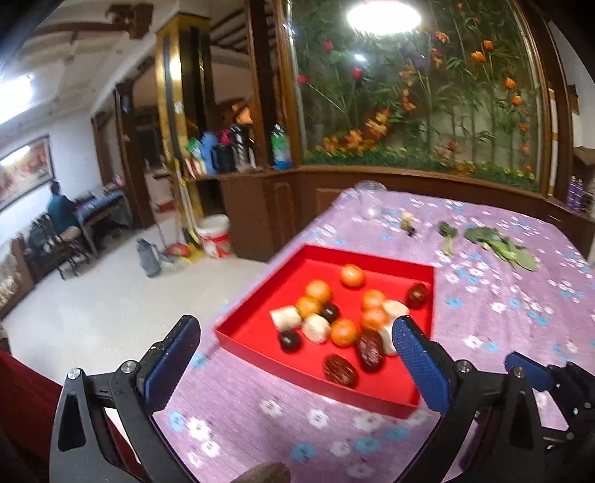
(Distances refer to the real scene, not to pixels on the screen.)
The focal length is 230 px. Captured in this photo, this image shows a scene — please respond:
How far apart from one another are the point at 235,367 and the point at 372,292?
195mm

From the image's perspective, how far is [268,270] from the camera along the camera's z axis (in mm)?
415

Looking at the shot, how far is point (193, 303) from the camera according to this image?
4.876ft

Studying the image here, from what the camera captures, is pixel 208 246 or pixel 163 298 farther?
pixel 208 246

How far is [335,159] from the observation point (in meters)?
1.42

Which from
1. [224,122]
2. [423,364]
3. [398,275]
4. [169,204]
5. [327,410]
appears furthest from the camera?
[169,204]

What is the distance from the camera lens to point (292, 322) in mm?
270

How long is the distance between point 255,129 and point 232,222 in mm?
764

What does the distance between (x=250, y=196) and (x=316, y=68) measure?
40.86 inches

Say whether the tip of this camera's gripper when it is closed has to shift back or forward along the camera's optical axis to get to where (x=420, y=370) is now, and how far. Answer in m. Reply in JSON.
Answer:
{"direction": "back", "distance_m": 0.058}

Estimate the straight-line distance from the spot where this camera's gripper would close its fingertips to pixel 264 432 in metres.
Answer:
0.14

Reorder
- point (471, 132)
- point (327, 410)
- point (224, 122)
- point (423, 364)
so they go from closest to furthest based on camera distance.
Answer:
1. point (423, 364)
2. point (327, 410)
3. point (471, 132)
4. point (224, 122)

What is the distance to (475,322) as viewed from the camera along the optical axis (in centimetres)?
23.4

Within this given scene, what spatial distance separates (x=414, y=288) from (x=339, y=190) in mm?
1260

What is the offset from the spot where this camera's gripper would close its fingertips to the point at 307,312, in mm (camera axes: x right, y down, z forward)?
(14, 43, 146)

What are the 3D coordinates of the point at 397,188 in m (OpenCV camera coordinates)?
(0.621, -0.378, 1.277)

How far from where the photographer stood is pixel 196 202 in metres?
2.00

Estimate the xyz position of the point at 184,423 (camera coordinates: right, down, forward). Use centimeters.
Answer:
(-11.4, 17.6, 16.1)

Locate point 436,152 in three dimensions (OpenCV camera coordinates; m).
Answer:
(0.870, -0.611, 1.132)

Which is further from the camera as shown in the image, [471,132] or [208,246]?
[208,246]

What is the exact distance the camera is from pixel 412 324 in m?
0.09

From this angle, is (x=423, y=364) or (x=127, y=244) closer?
(x=423, y=364)

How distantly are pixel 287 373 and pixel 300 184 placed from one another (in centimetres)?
147.7

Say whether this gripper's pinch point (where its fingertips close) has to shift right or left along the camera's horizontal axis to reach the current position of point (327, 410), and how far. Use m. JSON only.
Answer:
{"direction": "right", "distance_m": 0.030}

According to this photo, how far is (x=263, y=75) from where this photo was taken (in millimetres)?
1313

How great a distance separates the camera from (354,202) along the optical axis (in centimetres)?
66.2

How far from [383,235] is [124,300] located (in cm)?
206.1
